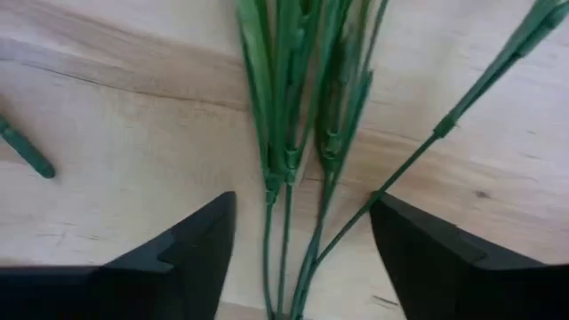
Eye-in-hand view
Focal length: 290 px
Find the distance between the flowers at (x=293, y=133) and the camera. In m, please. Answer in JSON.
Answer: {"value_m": 0.102}
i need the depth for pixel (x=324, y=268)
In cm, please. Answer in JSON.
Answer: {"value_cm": 12.4}
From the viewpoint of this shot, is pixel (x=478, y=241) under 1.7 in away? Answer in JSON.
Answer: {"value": false}
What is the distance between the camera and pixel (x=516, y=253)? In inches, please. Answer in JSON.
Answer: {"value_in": 2.5}
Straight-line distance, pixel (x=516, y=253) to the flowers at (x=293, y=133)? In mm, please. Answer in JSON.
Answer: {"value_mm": 68}
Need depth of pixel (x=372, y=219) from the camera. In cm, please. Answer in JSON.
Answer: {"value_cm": 10.5}
